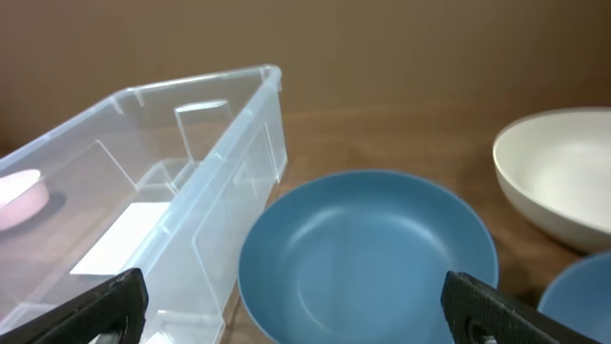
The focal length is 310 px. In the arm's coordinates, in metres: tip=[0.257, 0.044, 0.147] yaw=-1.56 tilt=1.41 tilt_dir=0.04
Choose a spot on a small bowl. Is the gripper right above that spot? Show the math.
Small bowl: pixel (552, 146)
Spot straight below the gripper: below the picture
Gap right in the picture ≈ 0.262 m
Gap up in the picture ≈ 0.249 m
Picture right, in the arm's axes = (cos(yaw), sin(yaw)) = (cos(-1.56), sin(-1.56)) = (0.011, -1.000)
Picture up, in the arm's axes = (-sin(yaw), cos(yaw)) = (1.000, 0.011)
Move = gap right × picture right + gap up × picture up = 0.262 × (0.011, -1.000) + 0.249 × (1.000, 0.011) = (0.252, -0.259) m
Target = tip + move = (0.257, 0.044) + (0.252, -0.259) = (0.509, -0.215) m
Distance to move = √(0.252² + (-0.259)²) = 0.361 m
Lined up (within 0.02 m)? 0.361 ≥ 0.02, so no
